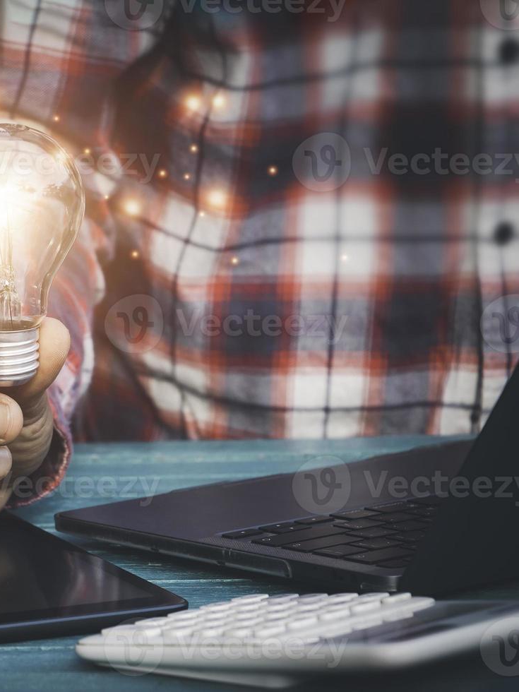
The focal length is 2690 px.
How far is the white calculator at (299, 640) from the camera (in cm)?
82.4
